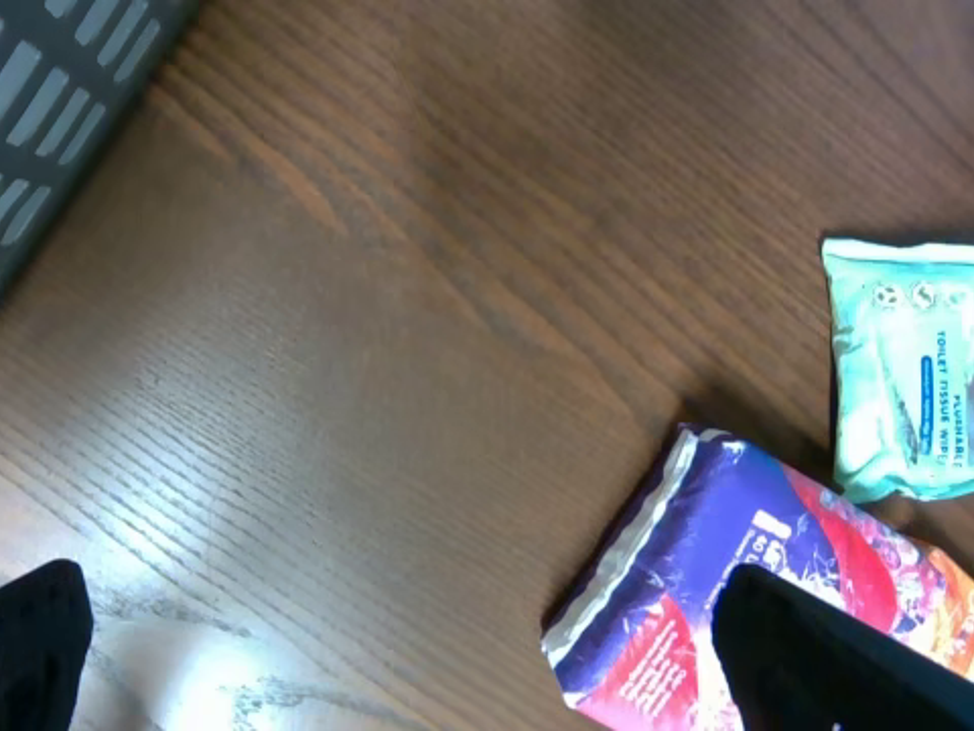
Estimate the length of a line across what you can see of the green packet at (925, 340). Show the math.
True size ≈ 11.6 cm
Edge pixels: (917, 497), (930, 244)
Size in pixels = √((930 − 917)² + (497 − 244)²) = 253 px
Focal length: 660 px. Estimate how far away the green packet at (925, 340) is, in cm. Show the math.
Distance = focal length × true size / size in pixels = 660 × 11.6 / 253 = 30.3 cm
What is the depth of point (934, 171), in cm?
31.6
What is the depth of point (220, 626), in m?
0.311
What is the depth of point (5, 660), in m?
0.077
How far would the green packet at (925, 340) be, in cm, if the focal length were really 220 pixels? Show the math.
Distance = focal length × true size / size in pixels = 220 × 11.6 / 253 = 10.1 cm
